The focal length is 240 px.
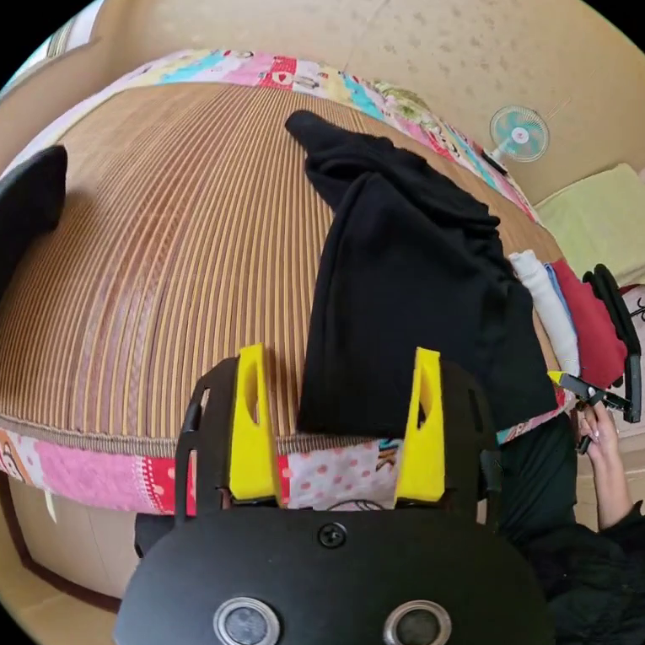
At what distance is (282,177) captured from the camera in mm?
329

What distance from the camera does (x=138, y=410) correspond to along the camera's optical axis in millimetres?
157

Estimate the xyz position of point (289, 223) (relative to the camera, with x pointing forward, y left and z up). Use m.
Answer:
(0.287, 0.042, 0.124)

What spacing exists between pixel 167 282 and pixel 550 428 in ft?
2.80

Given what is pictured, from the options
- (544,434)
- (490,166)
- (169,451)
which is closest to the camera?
(169,451)

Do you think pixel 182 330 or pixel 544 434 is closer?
pixel 182 330

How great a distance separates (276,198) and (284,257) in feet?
0.35

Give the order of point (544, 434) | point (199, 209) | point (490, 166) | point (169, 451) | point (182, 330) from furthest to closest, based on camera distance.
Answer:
point (490, 166) → point (544, 434) → point (199, 209) → point (182, 330) → point (169, 451)

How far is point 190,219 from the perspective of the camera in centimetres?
25.5

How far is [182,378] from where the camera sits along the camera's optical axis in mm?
180

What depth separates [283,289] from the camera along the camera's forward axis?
0.24 m

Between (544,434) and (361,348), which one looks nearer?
(361,348)

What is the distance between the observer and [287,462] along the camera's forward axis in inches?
6.91

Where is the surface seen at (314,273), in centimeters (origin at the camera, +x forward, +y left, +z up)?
(26.2, 1.0, 5.4)

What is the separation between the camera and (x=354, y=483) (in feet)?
0.66

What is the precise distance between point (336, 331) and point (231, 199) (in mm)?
225

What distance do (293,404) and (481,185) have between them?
108.2cm

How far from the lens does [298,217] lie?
29.6 centimetres

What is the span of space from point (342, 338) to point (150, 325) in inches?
7.29

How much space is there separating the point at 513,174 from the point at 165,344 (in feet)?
7.94

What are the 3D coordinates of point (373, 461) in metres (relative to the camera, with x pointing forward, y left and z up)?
(0.204, -0.049, -0.136)

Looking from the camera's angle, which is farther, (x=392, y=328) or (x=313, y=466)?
(x=392, y=328)

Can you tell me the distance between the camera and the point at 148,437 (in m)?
0.15
